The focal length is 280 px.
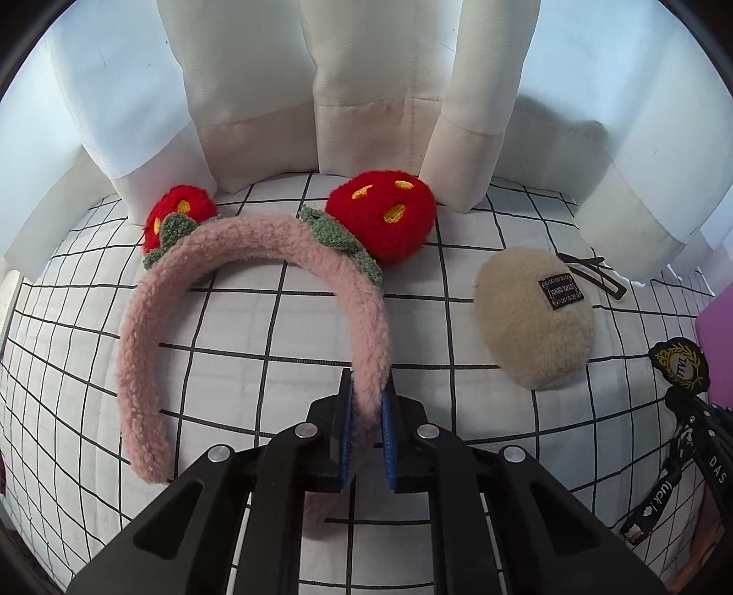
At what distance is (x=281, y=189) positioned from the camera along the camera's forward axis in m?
0.194

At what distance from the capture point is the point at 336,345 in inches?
5.49

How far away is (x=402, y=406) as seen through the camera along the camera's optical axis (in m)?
0.096

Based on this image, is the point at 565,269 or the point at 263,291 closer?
the point at 565,269

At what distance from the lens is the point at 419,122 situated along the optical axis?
150 mm

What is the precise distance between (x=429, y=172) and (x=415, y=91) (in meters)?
0.057

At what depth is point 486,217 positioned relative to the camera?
0.184 meters

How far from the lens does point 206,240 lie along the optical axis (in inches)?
5.38

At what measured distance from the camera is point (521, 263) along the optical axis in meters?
0.119

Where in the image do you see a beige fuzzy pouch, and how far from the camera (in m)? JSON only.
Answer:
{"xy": [534, 316], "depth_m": 0.107}

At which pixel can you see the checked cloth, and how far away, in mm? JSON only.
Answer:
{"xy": [275, 348], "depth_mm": 138}

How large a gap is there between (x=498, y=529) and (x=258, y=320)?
0.468 feet

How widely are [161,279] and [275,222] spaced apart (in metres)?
0.075

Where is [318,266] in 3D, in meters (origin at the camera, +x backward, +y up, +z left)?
(-0.145, 0.020, 0.024)

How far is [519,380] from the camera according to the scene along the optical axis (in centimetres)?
11.9

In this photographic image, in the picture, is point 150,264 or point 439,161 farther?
point 439,161

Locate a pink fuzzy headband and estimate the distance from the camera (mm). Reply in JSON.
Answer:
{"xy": [257, 247], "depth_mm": 149}

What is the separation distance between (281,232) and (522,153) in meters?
0.200

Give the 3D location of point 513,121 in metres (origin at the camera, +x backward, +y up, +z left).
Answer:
(-0.157, 0.139, -0.112)

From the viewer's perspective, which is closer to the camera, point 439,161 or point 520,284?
point 520,284
